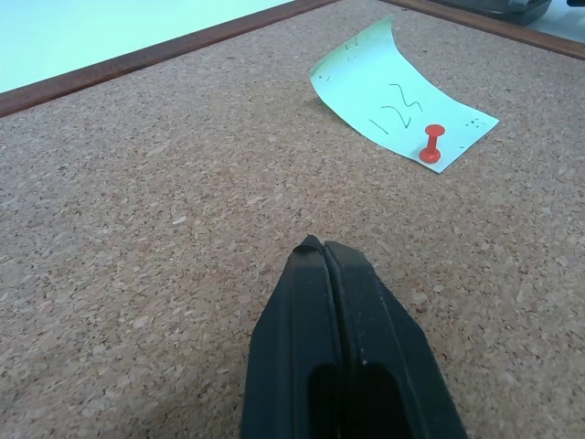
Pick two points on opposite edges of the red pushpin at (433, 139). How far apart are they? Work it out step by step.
Physical size ~ 1.5 cm
Opposite edges: (427, 163), (437, 124)
Size in pixels = sqrt((437 - 427)**2 + (163 - 124)**2) = 40 px
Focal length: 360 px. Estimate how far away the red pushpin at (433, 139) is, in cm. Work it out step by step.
Distance = focal length * physical size / size in pixels = 360 * 1.5 / 40 = 13.5 cm
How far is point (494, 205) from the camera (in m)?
0.12
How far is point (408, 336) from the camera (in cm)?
6.7
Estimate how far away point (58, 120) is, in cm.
15.6
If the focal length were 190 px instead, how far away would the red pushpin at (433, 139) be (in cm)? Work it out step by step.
Distance = focal length * physical size / size in pixels = 190 * 1.5 / 40 = 7.1 cm
